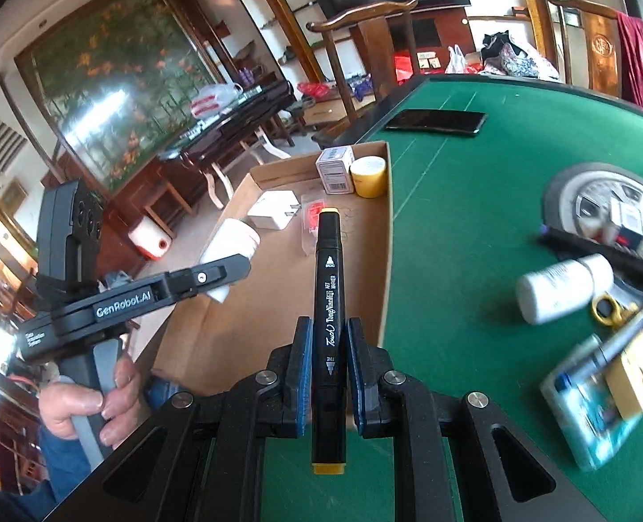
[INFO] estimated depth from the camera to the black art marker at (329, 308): 12.1 cm.
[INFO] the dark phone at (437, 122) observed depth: 35.5 cm.
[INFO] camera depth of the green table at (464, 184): 26.3 cm.
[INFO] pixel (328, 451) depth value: 8.3 cm.
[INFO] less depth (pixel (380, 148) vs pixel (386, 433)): Pixel (386, 433).
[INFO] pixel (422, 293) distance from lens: 20.8 cm.
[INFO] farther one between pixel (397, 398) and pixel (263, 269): Pixel (263, 269).
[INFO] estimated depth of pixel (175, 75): 215.2 cm.
